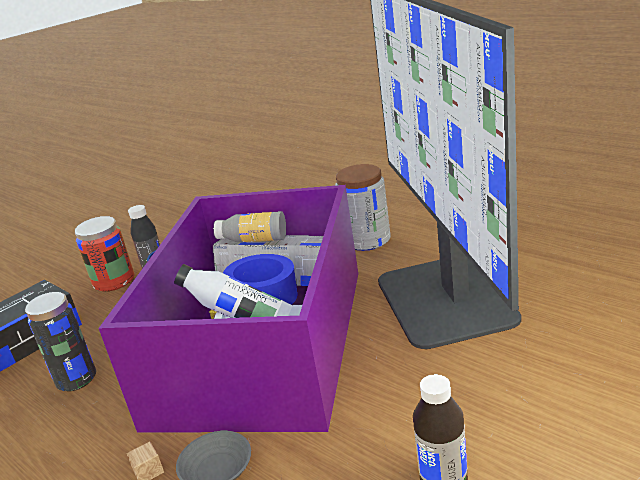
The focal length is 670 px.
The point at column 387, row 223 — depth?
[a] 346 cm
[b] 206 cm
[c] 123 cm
[c]
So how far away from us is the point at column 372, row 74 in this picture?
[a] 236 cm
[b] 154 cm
[a]
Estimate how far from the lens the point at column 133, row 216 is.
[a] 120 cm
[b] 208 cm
[a]
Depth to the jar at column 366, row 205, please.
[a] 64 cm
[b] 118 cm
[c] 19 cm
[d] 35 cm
[b]
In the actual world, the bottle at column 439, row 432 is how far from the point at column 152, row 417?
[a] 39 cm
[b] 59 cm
[a]
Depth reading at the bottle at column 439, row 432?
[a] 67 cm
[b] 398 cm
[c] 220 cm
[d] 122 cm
[a]
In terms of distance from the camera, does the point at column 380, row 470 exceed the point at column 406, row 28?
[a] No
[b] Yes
[a]
